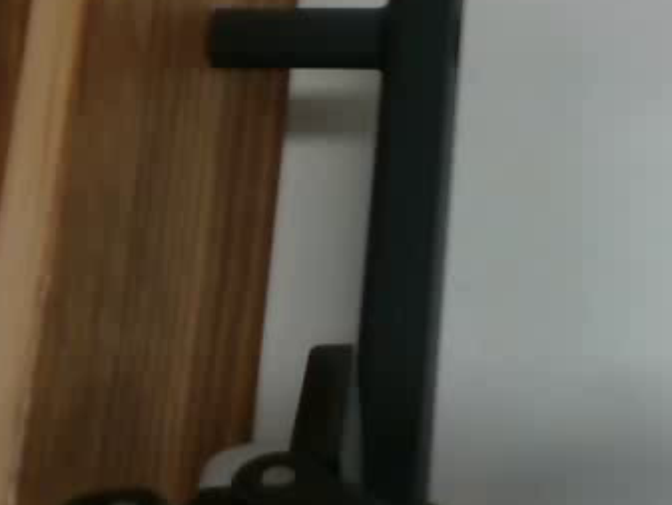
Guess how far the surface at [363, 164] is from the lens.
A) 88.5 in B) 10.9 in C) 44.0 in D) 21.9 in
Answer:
B
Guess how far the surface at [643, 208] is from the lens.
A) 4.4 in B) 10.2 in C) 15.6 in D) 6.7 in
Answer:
B
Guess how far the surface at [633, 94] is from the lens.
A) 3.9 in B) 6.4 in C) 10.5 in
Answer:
C
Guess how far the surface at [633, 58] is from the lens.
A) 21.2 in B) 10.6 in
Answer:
B
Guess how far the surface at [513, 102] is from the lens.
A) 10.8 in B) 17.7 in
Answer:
A
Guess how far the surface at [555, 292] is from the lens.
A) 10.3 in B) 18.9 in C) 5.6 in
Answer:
A
